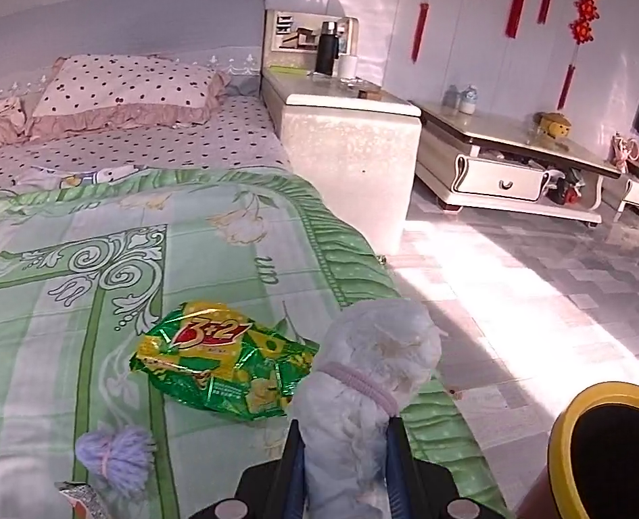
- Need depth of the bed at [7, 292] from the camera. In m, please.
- 0.49 meters.
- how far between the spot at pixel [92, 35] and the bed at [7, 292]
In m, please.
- 1.65 meters.
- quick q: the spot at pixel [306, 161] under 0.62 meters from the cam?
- Nope.
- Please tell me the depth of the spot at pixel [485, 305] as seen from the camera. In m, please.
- 1.44 meters.
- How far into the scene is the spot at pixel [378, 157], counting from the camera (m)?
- 1.33 meters.
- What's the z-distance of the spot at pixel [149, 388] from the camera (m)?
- 0.39 meters.
